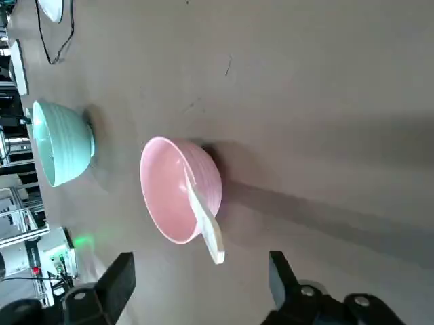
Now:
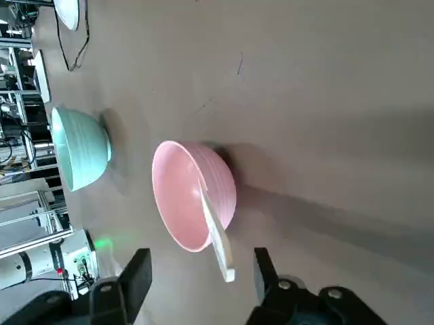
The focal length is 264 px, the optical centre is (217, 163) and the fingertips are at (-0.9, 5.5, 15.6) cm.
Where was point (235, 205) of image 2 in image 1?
[221, 199]
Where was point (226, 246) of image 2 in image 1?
[217, 232]
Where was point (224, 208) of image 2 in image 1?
[211, 201]
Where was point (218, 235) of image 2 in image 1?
[208, 223]
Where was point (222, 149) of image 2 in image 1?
[209, 146]
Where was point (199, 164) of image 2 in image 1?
[188, 159]
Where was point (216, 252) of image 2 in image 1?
[206, 240]
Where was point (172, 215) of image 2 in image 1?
[159, 209]
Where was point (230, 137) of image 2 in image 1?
[218, 135]
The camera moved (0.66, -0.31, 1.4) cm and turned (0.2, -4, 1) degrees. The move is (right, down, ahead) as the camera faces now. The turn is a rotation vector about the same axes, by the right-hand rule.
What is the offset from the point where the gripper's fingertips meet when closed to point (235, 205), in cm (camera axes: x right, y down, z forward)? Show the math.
Match in image 1: (221, 199)
Lens distortion: small
Corrected for the turn = (221, 199) rotated by (-0.2, 4, -1) degrees = (240, 200)
Parallax in x = 240 - 235 = 5 px, too small to triangulate
Depth ≈ 27.4 cm
Right of the camera = (x - centre x) × depth / focal length = (235 - 217) × 27.4 / 264 = 1.9 cm
Down from the camera = (y - centre y) × depth / focal length = (205 - 163) × 27.4 / 264 = 4.4 cm
From the fingertips = (right, down, depth) - fingertips = (1.9, 4.4, 27.4) - (-0.9, 5.5, 15.6) = (2.8, -1.1, 11.8) cm
Would the fingertips close on that exact spot? no
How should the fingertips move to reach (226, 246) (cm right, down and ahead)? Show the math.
Match in image 1: (217, 232)
Lens distortion: small
Corrected for the turn = (217, 232) rotated by (-0.2, 4, -1) degrees = (237, 233)
Parallax in y = 233 - 246 = -13 px
Pixels from centre = 233 - 163 = 70 px
Depth = (focal length × move down - pixels from centre × move ahead) / parallax = (264 × (-0.31) - 70 × 1.4) / (-13) = (-81.84 - 98) / (-13) = -179.84 / (-13) = 13.8 cm
Right of the camera = (x - centre x) × depth / focal length = (226 - 217) × 13.8 / 264 = 0.5 cm
Down from the camera = (y - centre y) × depth / focal length = (246 - 163) × 13.8 / 264 = 4.3 cm
From the fingertips = (right, down, depth) - fingertips = (0.5, 4.3, 13.8) - (-0.9, 5.5, 15.6) = (1.4, -1.2, -1.8) cm
Would the fingertips close on that exact spot? maybe
